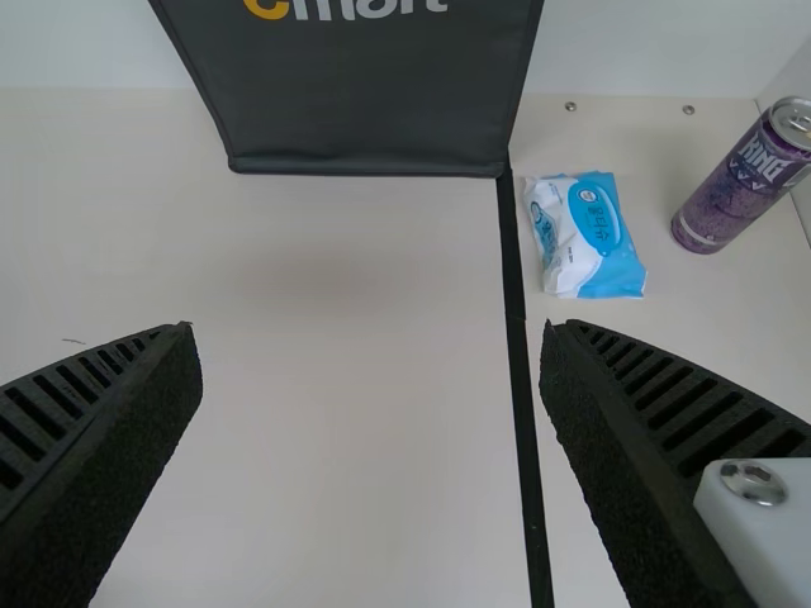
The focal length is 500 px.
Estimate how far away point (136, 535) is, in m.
0.387
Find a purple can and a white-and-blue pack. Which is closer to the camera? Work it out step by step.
Purple can: pixel (769, 158), depth: about 38.3 cm
White-and-blue pack: pixel (584, 241), depth: about 44.2 cm
Compare the depths: 38.3 < 44.2
Answer: purple can
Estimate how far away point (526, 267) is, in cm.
49.4
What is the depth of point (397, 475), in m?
0.409
